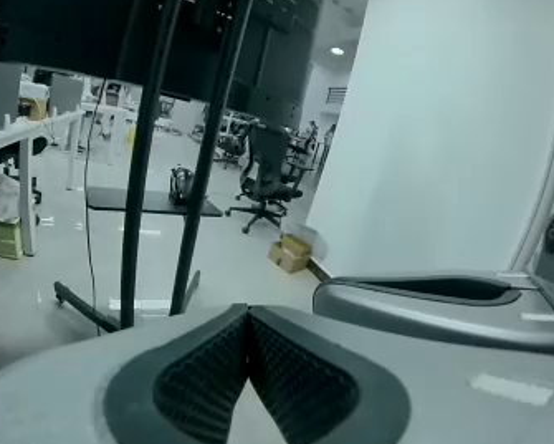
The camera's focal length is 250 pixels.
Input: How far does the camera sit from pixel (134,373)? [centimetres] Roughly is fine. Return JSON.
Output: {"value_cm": 6}
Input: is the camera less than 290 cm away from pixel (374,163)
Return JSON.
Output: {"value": true}
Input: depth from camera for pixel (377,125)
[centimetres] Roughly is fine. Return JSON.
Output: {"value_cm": 154}
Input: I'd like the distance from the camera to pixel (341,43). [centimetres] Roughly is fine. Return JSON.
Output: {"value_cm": 326}
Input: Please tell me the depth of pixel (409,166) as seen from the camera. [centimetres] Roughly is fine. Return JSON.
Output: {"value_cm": 136}
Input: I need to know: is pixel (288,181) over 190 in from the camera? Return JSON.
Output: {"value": false}
